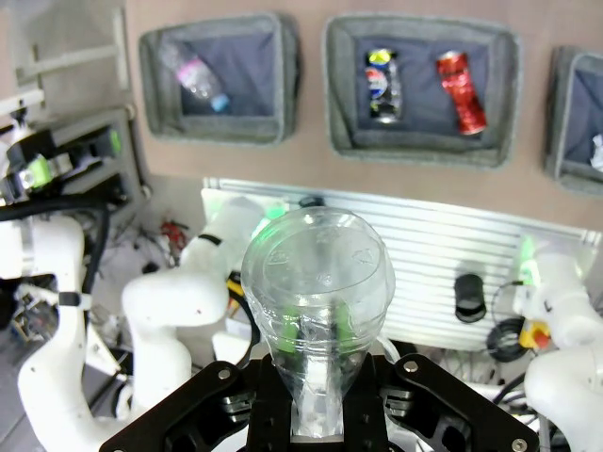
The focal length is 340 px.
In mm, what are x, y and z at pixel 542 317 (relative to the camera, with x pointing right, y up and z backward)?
(588, -204, -671)

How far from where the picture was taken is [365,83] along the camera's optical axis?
1.697ft

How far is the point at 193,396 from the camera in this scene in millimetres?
91

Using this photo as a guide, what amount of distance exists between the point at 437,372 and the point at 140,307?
628 mm

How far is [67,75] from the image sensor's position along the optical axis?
5.612ft

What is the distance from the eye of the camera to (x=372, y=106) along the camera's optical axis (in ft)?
1.634

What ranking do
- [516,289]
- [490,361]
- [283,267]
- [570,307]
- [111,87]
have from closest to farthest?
1. [283,267]
2. [570,307]
3. [516,289]
4. [490,361]
5. [111,87]

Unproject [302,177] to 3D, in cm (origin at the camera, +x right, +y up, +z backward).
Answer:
(0.7, 10.6, -65.1)

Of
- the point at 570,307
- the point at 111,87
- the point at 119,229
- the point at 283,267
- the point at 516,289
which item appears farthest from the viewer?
the point at 119,229

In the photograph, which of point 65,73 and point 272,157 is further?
point 65,73

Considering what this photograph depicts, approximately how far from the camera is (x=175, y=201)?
6.411ft

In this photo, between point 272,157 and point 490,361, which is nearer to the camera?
point 272,157

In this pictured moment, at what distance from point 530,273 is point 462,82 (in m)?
0.506

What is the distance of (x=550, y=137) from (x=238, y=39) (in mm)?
558

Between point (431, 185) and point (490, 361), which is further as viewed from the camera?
point (490, 361)

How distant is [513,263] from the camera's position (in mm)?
733

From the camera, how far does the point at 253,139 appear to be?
23.06 inches

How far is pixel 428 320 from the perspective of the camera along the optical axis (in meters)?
0.912

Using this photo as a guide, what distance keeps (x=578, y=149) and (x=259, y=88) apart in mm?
578

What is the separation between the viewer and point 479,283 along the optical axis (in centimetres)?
77.2

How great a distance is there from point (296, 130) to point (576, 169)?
514 millimetres

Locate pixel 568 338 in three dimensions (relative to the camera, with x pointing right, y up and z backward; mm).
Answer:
(510, -199, -486)

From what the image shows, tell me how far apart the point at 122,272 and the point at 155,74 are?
7.819ft
